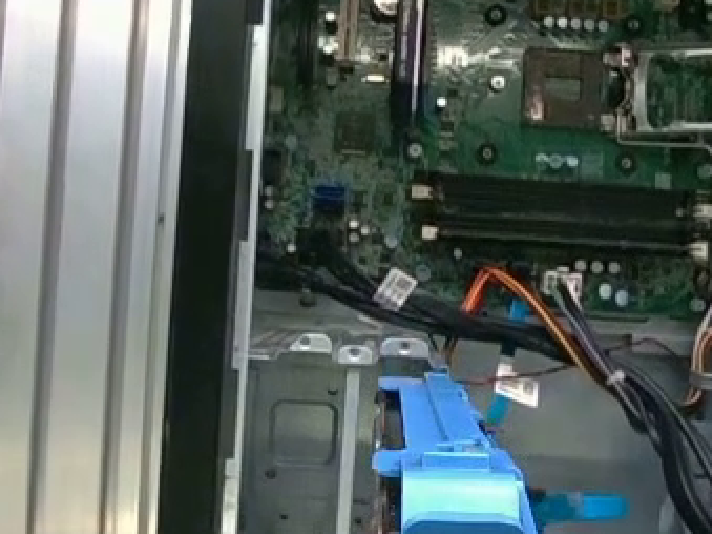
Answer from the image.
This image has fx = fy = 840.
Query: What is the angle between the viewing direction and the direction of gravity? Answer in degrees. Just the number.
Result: 3
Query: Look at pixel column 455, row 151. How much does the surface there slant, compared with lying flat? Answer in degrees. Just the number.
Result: 1
